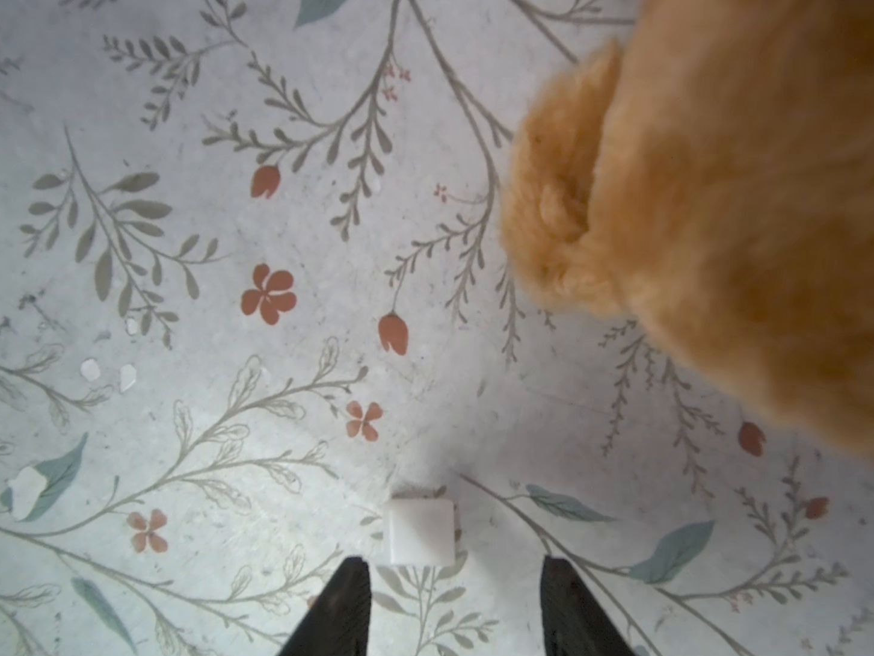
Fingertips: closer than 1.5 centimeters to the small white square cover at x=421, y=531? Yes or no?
No
